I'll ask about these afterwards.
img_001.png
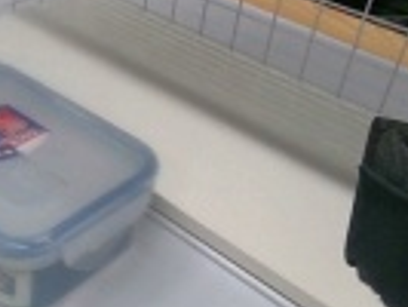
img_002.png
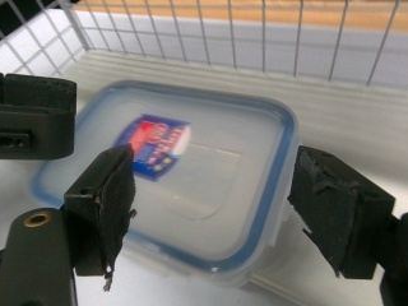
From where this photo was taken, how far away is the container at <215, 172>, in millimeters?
109
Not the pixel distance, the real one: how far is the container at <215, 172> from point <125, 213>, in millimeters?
41
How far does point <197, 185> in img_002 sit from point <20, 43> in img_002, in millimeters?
434
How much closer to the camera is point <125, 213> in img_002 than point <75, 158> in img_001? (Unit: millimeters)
202
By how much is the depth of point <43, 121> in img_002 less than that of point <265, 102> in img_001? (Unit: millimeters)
298
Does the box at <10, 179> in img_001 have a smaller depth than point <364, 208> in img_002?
No.
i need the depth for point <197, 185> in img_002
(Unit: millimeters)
108
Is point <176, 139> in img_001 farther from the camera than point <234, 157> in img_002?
Yes.
